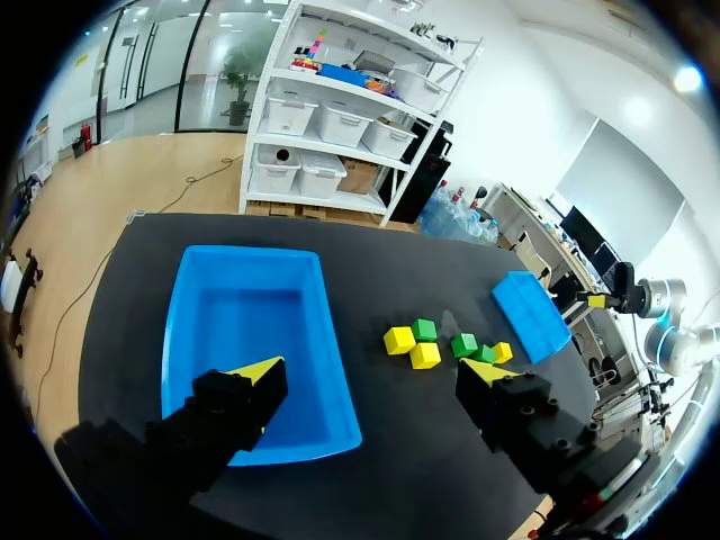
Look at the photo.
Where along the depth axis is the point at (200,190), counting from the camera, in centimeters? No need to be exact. 130 cm
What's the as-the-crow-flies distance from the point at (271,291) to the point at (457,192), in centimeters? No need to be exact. 224 cm
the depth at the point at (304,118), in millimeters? 1084 mm
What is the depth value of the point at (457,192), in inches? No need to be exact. 84 in
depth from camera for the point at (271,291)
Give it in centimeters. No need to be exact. 31 cm
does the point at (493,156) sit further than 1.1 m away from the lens Yes
